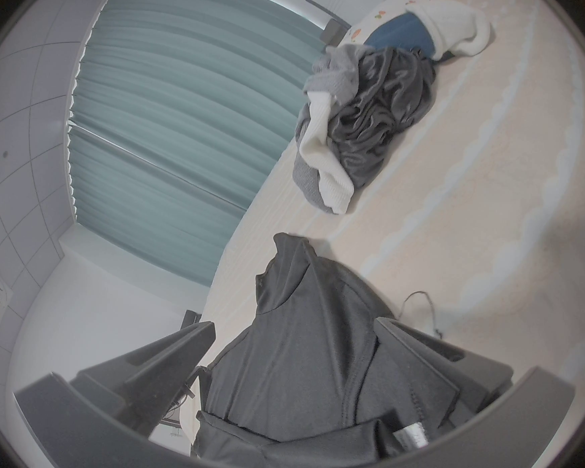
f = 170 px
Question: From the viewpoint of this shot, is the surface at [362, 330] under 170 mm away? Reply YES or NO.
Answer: YES

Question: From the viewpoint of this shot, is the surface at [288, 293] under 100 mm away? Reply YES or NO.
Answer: NO

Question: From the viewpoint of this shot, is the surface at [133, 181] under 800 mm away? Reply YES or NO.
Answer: NO

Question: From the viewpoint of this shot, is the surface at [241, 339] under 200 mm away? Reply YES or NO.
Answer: NO

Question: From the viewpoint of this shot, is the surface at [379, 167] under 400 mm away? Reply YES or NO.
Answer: YES

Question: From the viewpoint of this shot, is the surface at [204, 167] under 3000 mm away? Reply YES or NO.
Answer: YES

